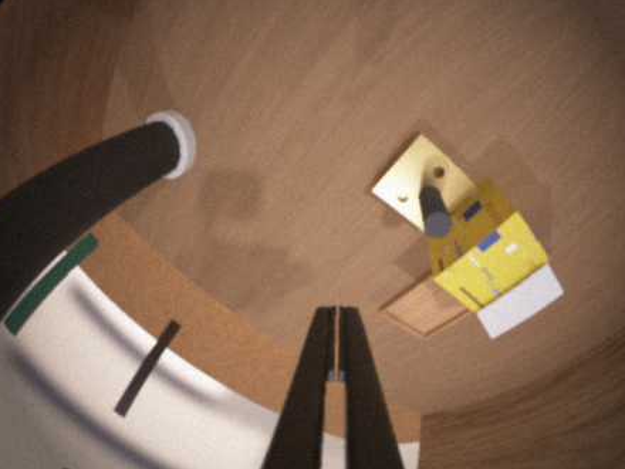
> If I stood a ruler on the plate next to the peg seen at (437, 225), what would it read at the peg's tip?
About 5.3 centimeters.
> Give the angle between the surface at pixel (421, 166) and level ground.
About 0 degrees.
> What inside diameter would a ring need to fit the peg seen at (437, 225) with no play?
About 2.3 centimeters.
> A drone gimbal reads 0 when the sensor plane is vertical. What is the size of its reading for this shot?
About 53 degrees.
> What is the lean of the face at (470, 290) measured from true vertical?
About 90 degrees.
